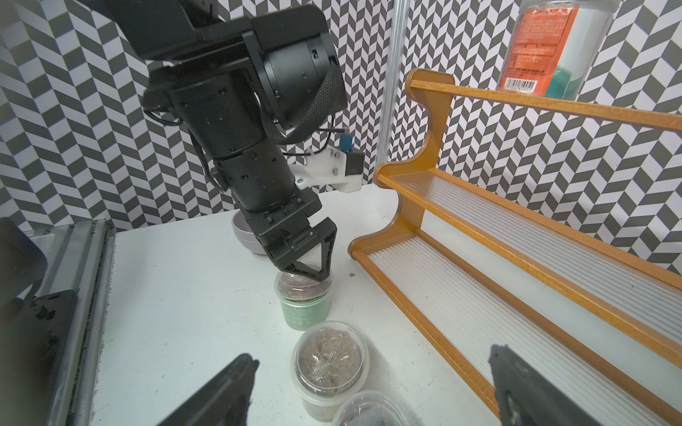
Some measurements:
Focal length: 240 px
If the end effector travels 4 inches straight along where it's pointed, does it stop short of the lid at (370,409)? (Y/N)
N
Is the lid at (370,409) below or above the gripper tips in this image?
below
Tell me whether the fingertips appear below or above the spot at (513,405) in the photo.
above
